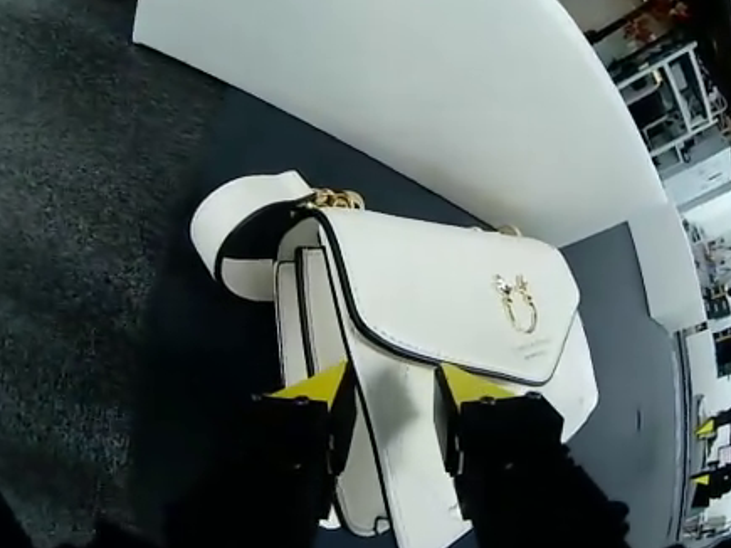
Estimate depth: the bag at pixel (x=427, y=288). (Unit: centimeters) about 13.1 cm
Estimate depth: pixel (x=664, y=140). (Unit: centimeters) about 293.7 cm
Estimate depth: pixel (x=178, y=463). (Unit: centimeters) about 11.6 cm
